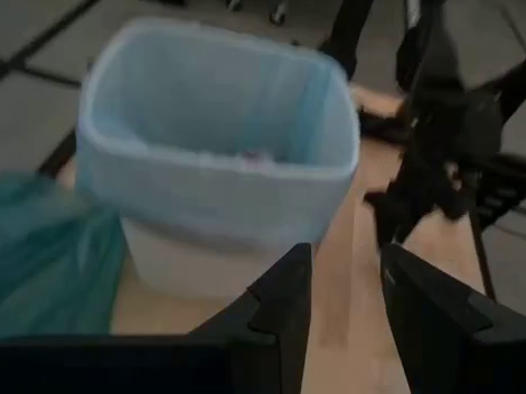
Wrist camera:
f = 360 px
Can I get the width of the light-blue bag, in cm? Just the number. -> 21.6
